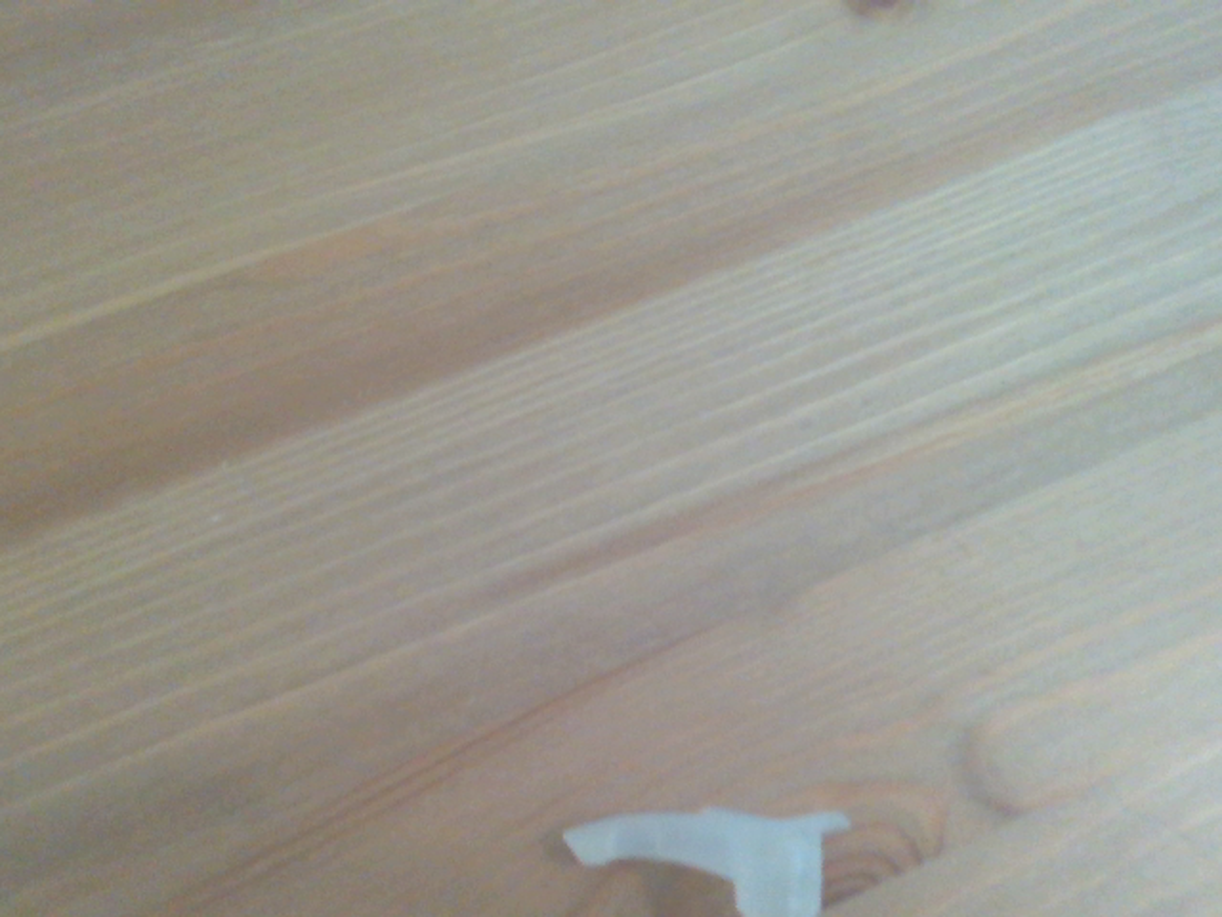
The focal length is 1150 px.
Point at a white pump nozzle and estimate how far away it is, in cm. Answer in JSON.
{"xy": [715, 853], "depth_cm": 18.4}
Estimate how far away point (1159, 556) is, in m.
0.201
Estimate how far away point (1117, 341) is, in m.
0.213
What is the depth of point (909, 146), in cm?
22.4
